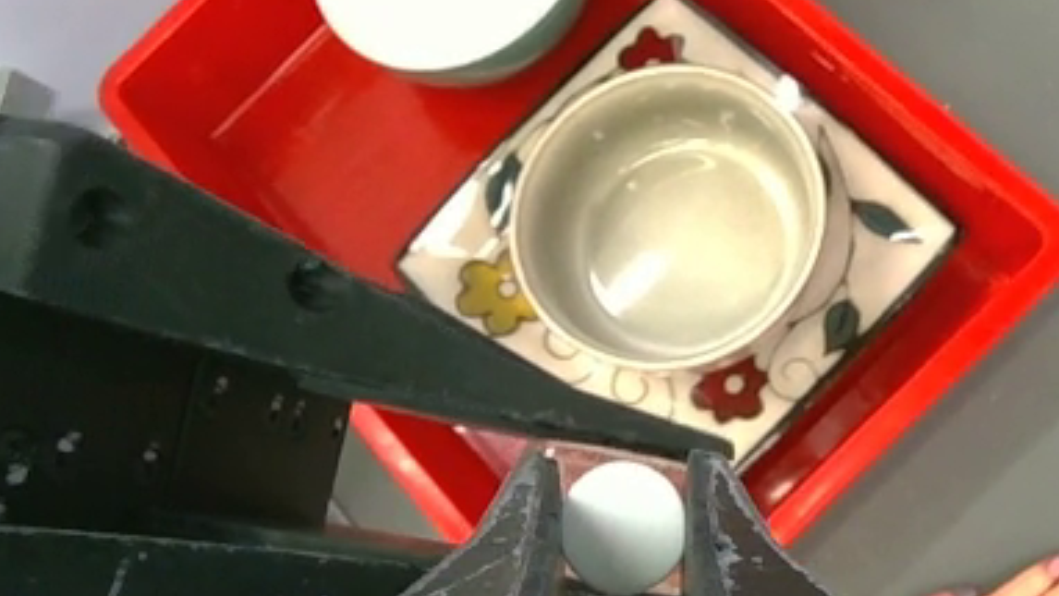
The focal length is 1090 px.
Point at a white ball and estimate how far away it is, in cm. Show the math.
Pixel: (625, 508)
Edges: (623, 461), (623, 594)
Apparent size = 594 - 461 = 133 px
Real size ~ 1.6 cm
Depth = focal length * real size / apparent size = 1090 * 1.6 / 133 = 13.1 cm
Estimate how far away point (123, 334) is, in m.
0.157
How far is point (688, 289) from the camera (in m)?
0.537
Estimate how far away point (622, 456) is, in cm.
18.9
